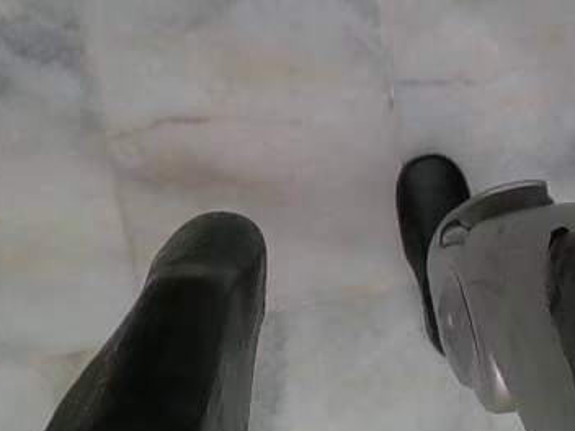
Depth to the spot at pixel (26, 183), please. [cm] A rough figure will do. I'd say 68 cm.
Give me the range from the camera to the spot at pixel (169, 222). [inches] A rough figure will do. It's roughly 26 in from the lens.
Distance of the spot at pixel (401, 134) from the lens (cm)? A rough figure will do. 61 cm from the camera.
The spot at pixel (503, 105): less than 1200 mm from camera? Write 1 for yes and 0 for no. 1
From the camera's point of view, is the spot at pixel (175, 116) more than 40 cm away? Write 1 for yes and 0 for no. 1
